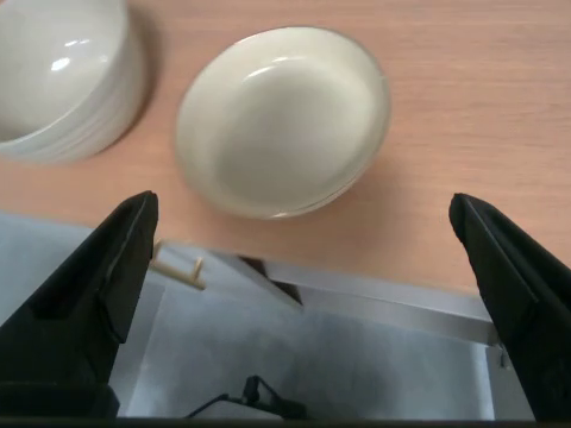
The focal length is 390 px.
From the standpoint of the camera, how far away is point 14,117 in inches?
12.18

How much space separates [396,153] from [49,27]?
0.305 meters

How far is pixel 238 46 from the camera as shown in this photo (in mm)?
303

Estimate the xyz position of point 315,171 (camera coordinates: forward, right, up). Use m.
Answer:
(0.276, 0.022, 0.030)

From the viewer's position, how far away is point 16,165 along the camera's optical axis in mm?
351

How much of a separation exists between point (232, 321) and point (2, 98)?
820 mm

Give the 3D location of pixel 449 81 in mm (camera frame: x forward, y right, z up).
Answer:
(281, 118, 95)

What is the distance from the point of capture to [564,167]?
0.779ft

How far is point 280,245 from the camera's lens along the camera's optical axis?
0.849ft

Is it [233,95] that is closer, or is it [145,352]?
[233,95]

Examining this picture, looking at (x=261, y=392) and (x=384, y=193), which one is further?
(x=261, y=392)

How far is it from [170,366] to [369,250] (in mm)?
973

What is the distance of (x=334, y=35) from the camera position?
0.283 m

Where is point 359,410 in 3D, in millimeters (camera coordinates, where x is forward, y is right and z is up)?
(880, 168, -445)

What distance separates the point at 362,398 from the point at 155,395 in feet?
1.835

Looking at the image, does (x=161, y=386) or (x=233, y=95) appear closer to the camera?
(x=233, y=95)

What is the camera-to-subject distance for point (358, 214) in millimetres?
255

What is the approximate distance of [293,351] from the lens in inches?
38.02

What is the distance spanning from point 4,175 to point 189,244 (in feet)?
0.691

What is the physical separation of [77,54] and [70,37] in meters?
0.015

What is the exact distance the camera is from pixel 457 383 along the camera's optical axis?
832mm
